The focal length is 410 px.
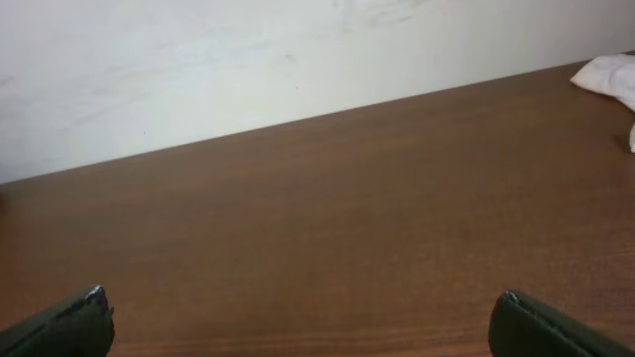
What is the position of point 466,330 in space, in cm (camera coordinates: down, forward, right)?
(10.1, 27.9, 9.9)

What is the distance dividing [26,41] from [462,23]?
63.9cm

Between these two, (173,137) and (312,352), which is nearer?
(312,352)

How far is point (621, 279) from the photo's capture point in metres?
0.283

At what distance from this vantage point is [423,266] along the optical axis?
0.334 metres

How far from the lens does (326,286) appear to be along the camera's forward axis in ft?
1.113

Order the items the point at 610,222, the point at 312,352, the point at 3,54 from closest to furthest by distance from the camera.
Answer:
the point at 312,352
the point at 610,222
the point at 3,54

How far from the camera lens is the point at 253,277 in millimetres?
367

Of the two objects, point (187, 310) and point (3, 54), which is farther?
point (3, 54)

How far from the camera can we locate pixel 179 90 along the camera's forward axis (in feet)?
2.031

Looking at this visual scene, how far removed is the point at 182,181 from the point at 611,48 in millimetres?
632

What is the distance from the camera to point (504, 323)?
0.306ft

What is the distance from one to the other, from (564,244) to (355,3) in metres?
0.394

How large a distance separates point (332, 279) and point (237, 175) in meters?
0.241

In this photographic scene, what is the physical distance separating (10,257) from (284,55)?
44.8 centimetres

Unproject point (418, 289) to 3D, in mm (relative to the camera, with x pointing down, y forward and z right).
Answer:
(84, 315, 76)

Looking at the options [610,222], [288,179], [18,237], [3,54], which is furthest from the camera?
[3,54]

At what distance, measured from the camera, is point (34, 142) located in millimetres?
672

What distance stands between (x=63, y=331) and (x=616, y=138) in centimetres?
49.1

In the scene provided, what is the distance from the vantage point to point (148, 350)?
0.325 meters

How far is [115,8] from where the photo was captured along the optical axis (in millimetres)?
553

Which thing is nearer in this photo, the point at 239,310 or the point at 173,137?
the point at 239,310

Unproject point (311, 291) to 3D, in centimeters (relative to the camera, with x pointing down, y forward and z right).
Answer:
(9.2, 33.8, -0.6)
